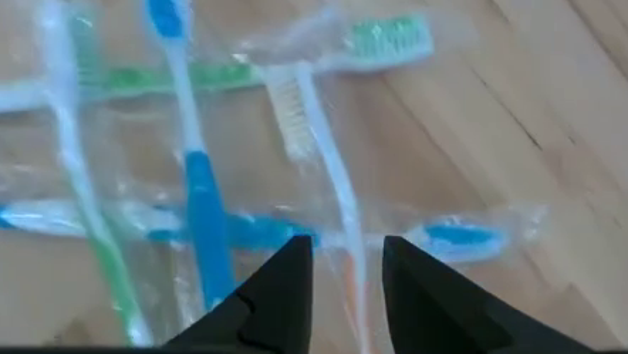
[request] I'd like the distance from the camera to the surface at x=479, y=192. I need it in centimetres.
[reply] 17.7 centimetres
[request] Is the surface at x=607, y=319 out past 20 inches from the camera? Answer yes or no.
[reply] No
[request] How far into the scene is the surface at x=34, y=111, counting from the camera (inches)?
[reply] 6.3 inches
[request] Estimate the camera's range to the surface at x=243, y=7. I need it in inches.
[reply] 6.6 inches
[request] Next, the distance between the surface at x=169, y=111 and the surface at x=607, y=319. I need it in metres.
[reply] 0.186 metres
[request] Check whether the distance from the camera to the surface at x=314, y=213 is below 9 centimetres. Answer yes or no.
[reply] No
